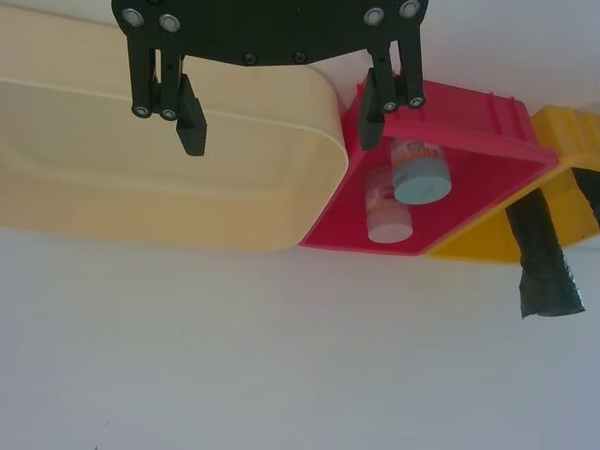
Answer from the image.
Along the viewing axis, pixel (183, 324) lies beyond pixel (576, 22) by 8 in.
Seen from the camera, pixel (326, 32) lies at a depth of 4 in.
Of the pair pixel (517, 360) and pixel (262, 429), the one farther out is pixel (517, 360).
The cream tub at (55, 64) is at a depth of 9 in.
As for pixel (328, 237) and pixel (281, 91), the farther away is pixel (328, 237).
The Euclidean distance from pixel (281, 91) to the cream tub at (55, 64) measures 6 in.
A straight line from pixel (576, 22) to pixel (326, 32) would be 11 in long.
